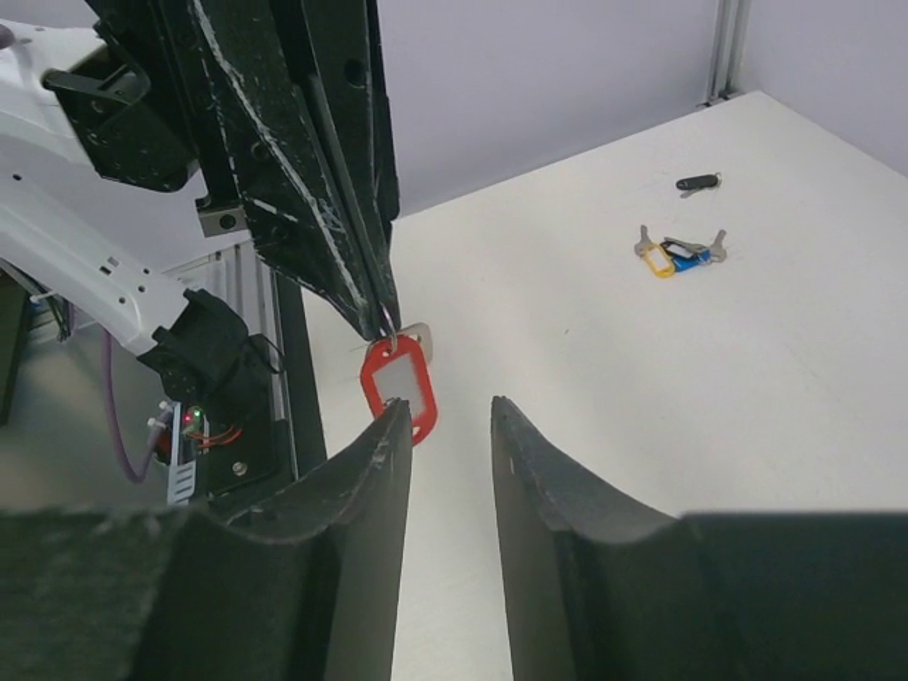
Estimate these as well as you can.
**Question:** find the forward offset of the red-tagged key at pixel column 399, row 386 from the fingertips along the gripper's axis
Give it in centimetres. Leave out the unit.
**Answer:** 1.4

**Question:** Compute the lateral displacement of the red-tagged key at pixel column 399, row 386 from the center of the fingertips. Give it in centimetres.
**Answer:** left 1.5

